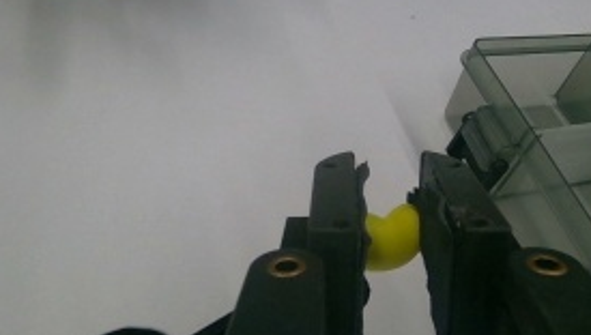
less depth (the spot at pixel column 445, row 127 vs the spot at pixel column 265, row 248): The spot at pixel column 265, row 248
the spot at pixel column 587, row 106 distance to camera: 19.8cm
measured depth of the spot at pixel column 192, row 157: 18.7cm
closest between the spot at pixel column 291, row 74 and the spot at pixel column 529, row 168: The spot at pixel column 529, row 168
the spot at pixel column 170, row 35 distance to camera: 23.0cm
